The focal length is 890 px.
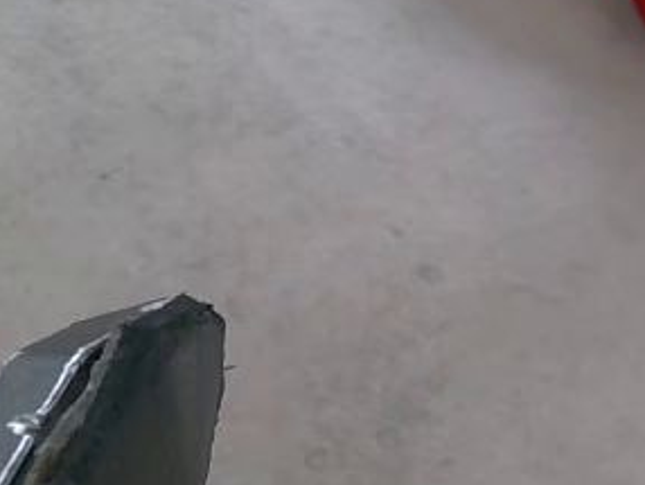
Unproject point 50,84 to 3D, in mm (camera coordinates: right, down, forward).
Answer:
(-68, -41, 236)

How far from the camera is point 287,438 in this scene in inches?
6.99

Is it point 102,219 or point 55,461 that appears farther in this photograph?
point 102,219

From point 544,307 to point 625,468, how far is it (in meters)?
0.038

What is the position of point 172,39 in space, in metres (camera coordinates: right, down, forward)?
(-0.039, -0.054, 0.242)

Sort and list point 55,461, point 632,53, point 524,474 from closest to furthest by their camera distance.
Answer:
point 55,461
point 524,474
point 632,53

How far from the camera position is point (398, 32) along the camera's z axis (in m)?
0.236

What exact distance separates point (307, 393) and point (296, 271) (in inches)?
1.15

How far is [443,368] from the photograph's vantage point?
18.3cm

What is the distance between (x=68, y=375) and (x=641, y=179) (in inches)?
6.39

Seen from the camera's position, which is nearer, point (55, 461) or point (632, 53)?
point (55, 461)

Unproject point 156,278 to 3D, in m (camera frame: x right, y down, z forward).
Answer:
(-0.035, 0.008, 0.200)

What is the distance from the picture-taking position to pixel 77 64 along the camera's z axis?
0.785 ft

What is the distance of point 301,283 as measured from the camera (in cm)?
19.7

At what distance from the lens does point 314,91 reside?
0.228m

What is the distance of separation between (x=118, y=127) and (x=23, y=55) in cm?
3.8

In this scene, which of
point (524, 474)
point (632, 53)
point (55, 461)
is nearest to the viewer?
point (55, 461)

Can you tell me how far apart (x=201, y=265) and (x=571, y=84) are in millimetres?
104

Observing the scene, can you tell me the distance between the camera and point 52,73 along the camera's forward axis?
0.238m

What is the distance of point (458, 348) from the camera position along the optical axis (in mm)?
185

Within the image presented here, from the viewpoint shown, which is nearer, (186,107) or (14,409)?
(14,409)

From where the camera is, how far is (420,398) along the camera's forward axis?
0.180m
